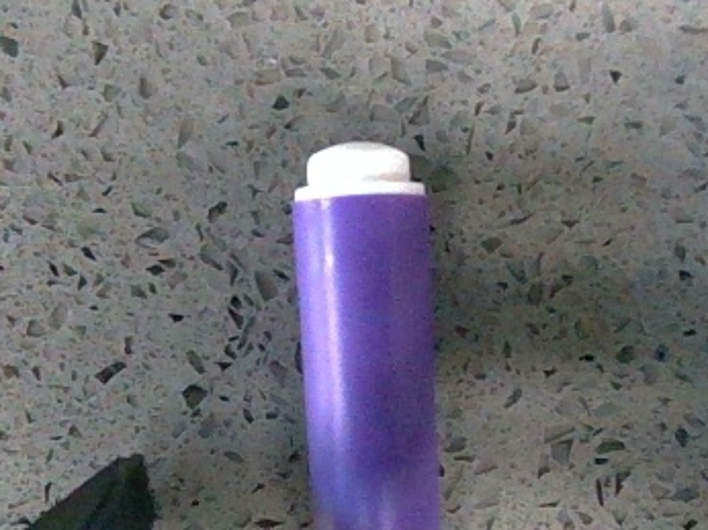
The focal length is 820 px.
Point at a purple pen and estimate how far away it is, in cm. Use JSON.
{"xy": [361, 211], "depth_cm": 8.6}
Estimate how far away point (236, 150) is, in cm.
10.1
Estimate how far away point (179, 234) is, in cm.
10.1
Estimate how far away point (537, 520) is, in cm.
10.4
